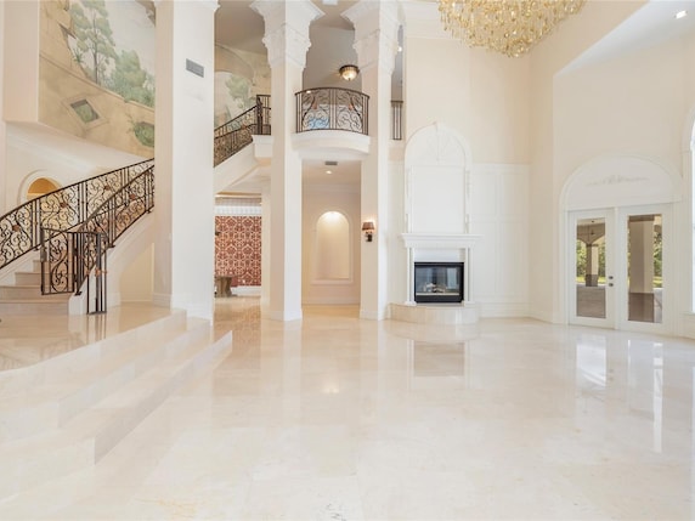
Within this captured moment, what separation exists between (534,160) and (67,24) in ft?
32.1

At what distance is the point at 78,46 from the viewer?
7914 mm

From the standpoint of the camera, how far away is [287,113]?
28.2 ft

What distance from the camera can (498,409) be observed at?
3.47 m

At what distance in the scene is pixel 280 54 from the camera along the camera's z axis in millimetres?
8653

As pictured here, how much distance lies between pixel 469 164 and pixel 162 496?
8.66 metres

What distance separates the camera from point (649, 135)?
727 cm

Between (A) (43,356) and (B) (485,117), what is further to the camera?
(B) (485,117)

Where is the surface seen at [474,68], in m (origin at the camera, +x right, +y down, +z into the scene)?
(2.87, -4.34, 9.24)

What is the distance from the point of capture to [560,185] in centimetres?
845

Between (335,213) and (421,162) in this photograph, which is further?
(335,213)

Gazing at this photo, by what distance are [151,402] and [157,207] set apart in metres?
4.70

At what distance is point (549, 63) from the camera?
28.0 ft

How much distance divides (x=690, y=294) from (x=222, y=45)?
11.8m

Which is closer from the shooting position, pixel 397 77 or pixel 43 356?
pixel 43 356

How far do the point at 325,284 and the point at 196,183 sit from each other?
18.0ft

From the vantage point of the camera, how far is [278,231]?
340 inches

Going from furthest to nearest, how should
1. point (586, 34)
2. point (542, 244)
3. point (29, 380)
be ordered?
point (542, 244) > point (586, 34) > point (29, 380)

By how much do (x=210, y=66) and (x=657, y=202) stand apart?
27.9ft

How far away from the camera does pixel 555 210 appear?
8.53 metres

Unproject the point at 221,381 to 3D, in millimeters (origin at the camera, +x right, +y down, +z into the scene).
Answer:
(-1282, 1239, 4180)

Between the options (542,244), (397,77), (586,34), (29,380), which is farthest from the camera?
(397,77)

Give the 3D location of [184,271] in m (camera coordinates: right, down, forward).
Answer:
(-2.89, 0.19, 7.26)
